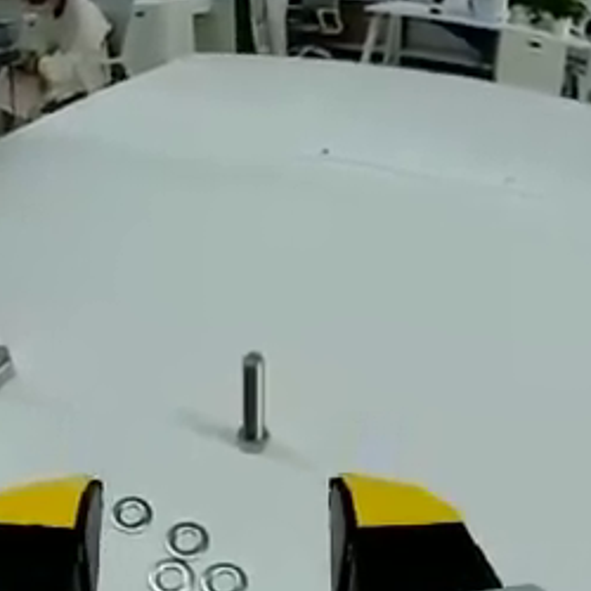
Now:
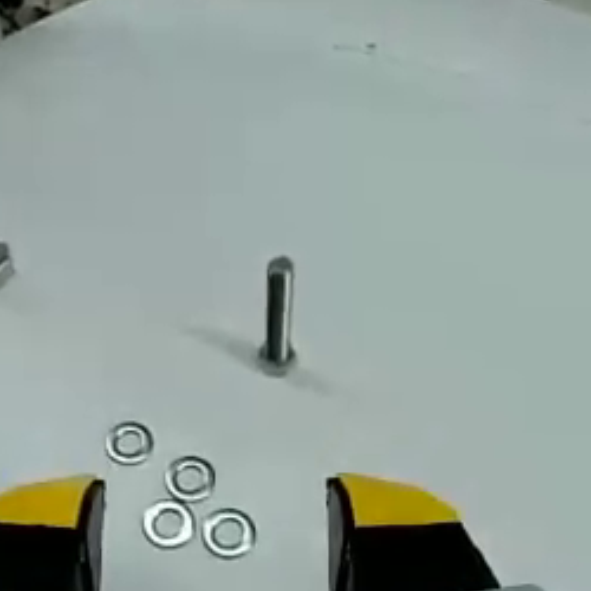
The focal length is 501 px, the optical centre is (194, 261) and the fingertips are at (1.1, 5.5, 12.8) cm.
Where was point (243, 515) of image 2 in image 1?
[236, 568]
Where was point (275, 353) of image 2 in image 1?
[252, 433]
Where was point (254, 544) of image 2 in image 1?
out of view
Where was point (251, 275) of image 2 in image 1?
[228, 369]
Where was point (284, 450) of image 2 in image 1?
[269, 512]
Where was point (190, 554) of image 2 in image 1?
out of view
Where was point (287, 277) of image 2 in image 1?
[259, 369]
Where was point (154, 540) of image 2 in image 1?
out of view
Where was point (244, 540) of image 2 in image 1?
[238, 588]
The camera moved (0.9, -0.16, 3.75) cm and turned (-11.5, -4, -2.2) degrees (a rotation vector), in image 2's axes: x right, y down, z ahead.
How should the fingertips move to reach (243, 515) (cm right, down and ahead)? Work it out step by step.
In image 1: (236, 568)
Lens distortion: too large to triangulate
Depth by eye ≈ 16.7 cm
Right of the camera ≈ 1.8 cm
Down from the camera ≈ 9.4 cm
From the fingertips = (right, down, depth) - fingertips = (1.8, 9.4, 16.7) - (1.1, 5.5, 12.8) = (0.7, 3.9, 3.9) cm
Between the fingers? no
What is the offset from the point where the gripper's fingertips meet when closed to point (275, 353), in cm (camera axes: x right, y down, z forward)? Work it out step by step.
In image 1: (252, 433)
Lens distortion: too large to triangulate
Depth by eye ≈ 20.6 cm
Right of the camera = (x - centre x) * depth / focal length = (275 - 194) * 20.6 / 501 = 3.3 cm
Down from the camera = (y - centre y) * depth / focal length = (353 - 261) * 20.6 / 501 = 3.8 cm
From the fingertips = (right, down, depth) - fingertips = (3.3, 3.8, 20.6) - (1.1, 5.5, 12.8) = (2.2, -1.7, 7.8) cm
Between the fingers? no
